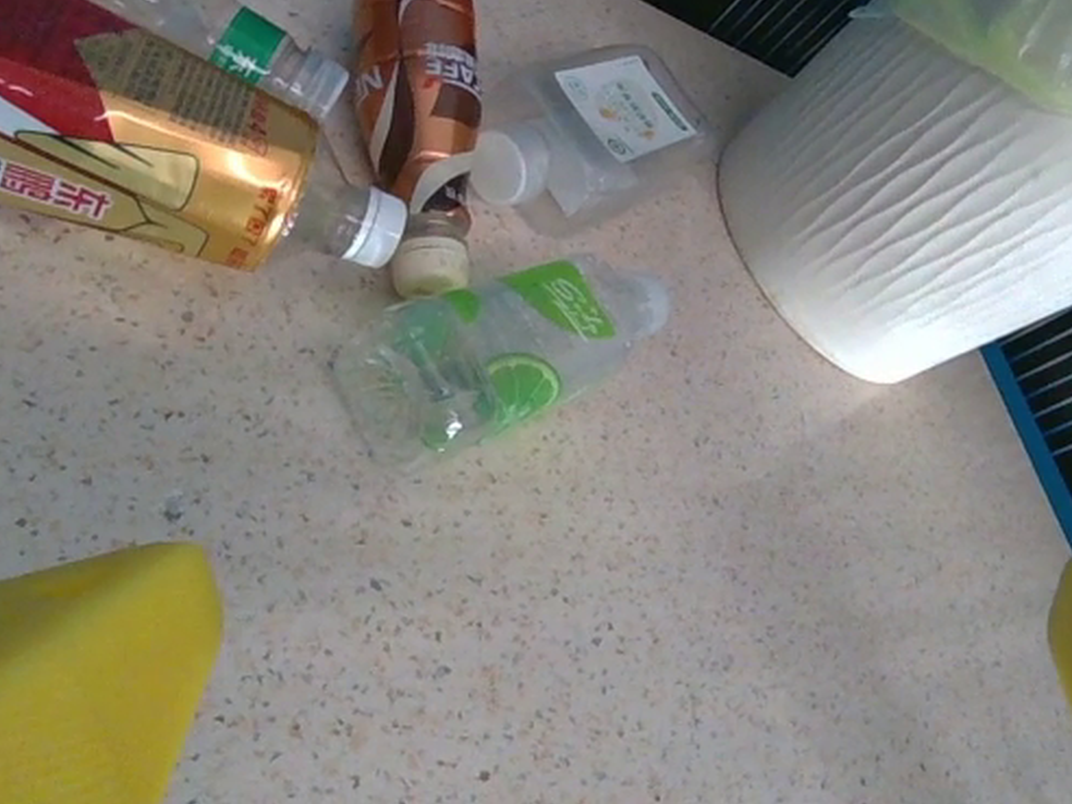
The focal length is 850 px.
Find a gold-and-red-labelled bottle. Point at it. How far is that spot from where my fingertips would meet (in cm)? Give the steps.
Where the fingertips would meet: pixel (632, 593), depth ≈ 9.3 cm
Gold-and-red-labelled bottle: pixel (66, 114), depth ≈ 25.2 cm
Ahead = object depth − fingertip depth = 25.2 − 9.3 = 15.9 cm
Right of the fingertips ≈ -16.8 cm
Down from the fingertips ≈ -8.5 cm
Straight-line distance = √(ahead² + right² + down²) = √(15.9² + (-16.8)² + (-8.5)²) = 24.6 cm
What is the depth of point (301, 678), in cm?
26.7
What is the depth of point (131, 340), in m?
0.288
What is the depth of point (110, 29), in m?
0.269
